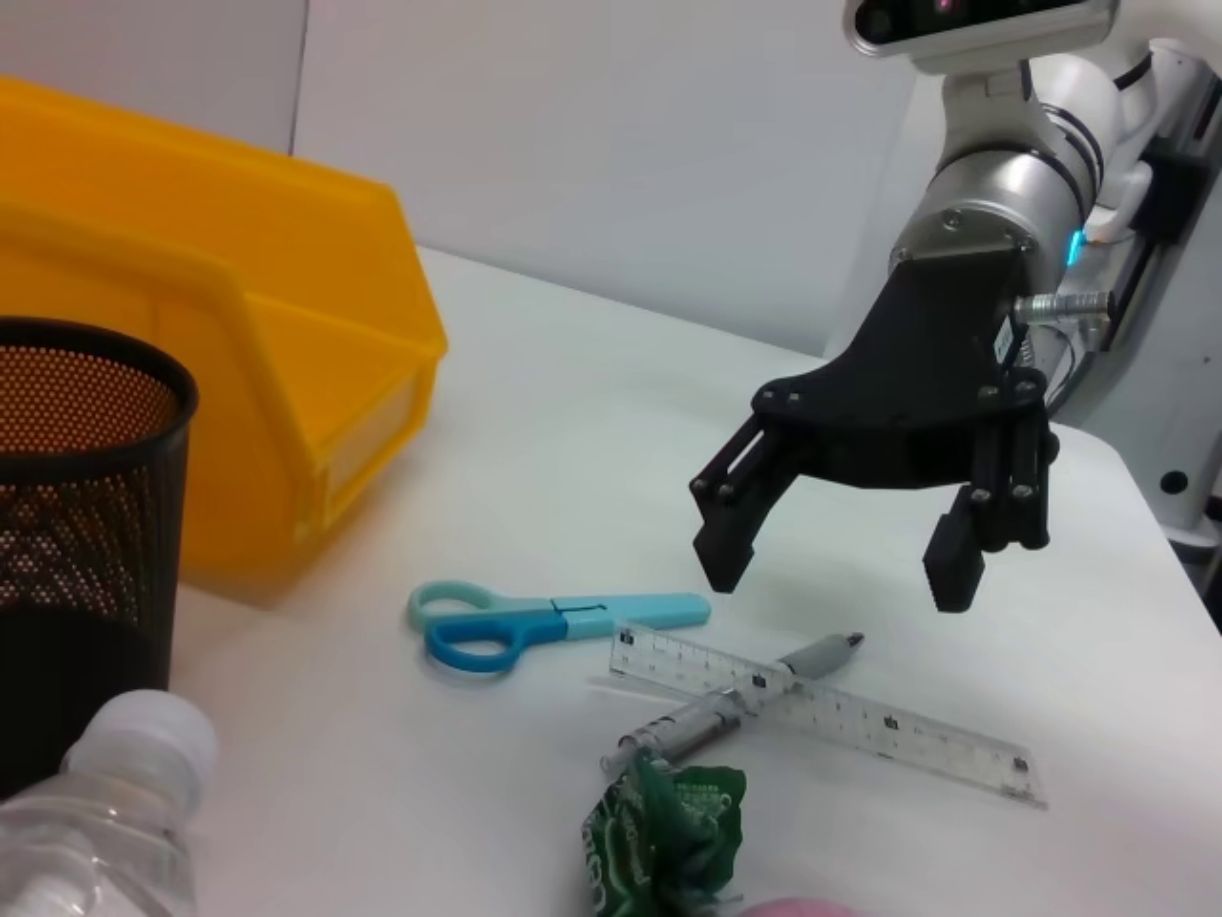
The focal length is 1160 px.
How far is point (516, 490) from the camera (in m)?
0.531
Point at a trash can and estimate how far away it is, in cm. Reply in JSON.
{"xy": [96, 405], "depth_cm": 33.7}
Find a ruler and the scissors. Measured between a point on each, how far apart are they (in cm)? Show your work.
Ruler: at (799, 705), depth: about 41.8 cm
Scissors: at (510, 621), depth: about 41.8 cm
Difference in the image plane: about 10.8 cm
Depth difference = 41.8 - 41.8 = 0.0 cm
Total distance = sqrt(difference in the image plane^2 + depth difference^2) = sqrt(10.8^2 + 0.0^2) = 10.8 cm
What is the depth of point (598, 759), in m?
0.375
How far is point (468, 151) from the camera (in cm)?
80.1
